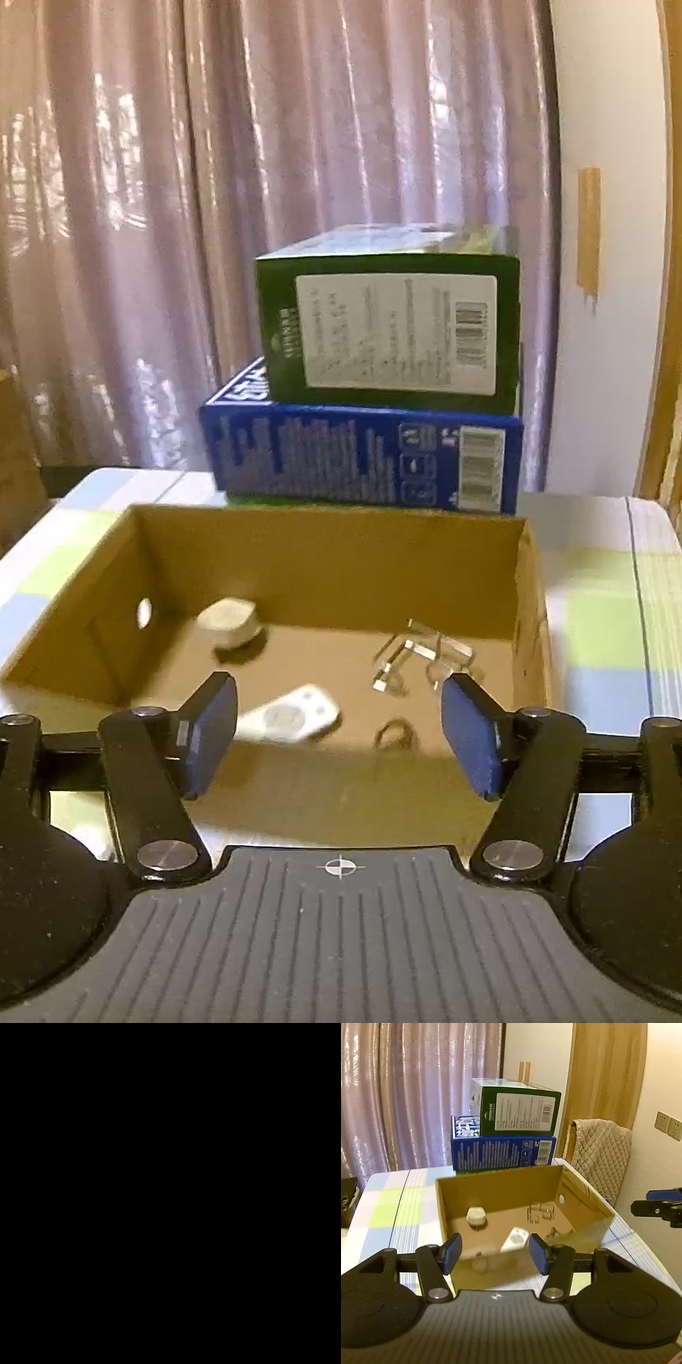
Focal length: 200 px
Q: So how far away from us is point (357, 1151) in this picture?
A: 116.6 cm.
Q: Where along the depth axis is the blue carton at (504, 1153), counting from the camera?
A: Maybe 49.7 cm.
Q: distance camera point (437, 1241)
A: About 42.2 cm.
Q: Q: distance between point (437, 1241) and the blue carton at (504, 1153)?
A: It's about 27.5 cm.
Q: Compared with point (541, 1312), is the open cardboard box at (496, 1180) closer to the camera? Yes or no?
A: no
